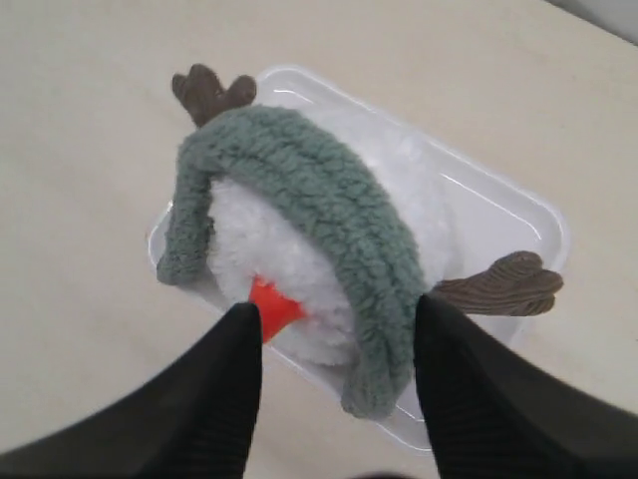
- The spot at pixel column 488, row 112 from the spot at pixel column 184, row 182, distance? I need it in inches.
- 10 in
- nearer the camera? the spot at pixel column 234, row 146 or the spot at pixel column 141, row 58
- the spot at pixel column 234, row 146
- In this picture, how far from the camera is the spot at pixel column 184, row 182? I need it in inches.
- 8 in
